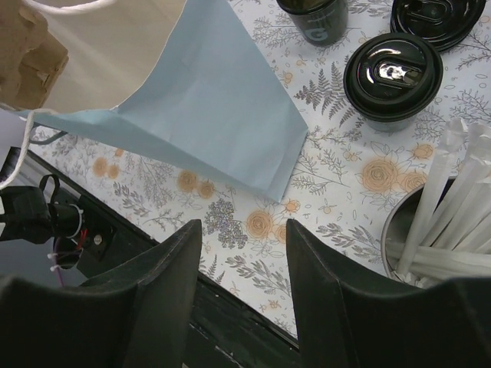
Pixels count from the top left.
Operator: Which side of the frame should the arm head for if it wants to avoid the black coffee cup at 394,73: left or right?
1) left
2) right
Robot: 1) left
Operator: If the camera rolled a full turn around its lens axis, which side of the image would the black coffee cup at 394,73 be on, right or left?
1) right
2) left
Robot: 1) right
